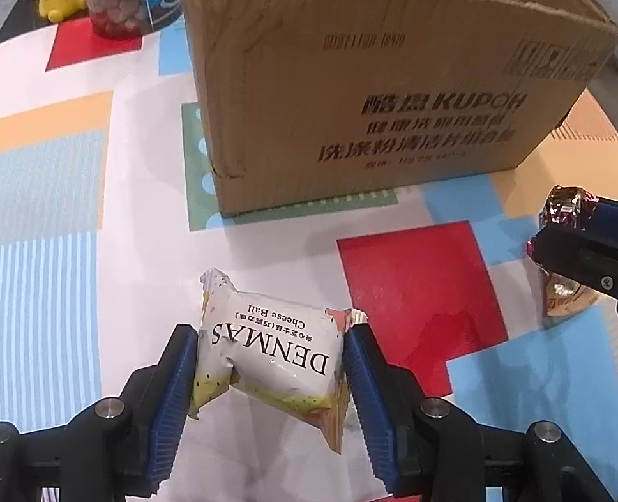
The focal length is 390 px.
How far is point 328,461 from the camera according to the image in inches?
7.31

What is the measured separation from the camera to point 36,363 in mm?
182

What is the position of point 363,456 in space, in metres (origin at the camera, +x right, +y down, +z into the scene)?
(0.031, 0.110, 0.188)

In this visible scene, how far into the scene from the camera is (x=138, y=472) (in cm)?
5.9

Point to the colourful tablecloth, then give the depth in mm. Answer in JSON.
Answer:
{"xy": [34, 197], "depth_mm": 223}

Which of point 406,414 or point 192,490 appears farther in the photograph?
point 192,490

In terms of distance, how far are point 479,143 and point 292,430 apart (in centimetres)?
20.0

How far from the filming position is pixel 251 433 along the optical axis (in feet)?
0.61

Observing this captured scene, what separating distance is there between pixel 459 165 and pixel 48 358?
0.28 m

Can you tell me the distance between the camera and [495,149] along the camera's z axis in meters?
0.24

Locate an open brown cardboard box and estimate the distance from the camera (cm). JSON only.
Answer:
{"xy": [378, 69], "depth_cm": 14.4}

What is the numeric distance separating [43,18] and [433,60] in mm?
411

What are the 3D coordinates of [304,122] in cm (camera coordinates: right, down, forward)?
(-0.2, -5.6, 16.6)

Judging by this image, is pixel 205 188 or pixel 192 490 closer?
pixel 192 490

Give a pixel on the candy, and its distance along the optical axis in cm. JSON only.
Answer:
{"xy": [564, 209], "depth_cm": 13.6}

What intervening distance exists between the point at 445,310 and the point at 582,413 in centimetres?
13.7

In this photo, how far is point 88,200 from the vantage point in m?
0.23

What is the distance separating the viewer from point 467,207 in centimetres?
26.1

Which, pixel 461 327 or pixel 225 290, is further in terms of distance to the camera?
pixel 461 327

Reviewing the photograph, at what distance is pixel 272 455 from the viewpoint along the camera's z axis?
0.603ft
